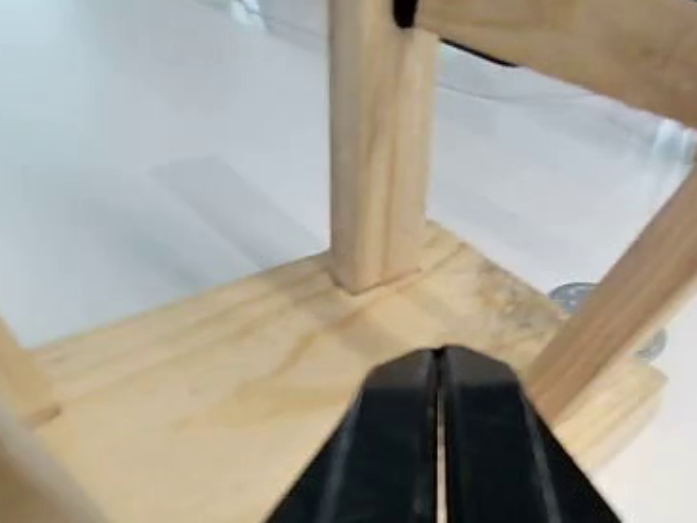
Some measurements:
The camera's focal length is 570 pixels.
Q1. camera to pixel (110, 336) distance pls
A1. roughly 0.206 m

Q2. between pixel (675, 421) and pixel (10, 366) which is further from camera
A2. pixel (675, 421)

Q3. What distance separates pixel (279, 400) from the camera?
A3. roughly 0.193 m

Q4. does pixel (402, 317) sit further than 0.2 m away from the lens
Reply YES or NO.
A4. YES

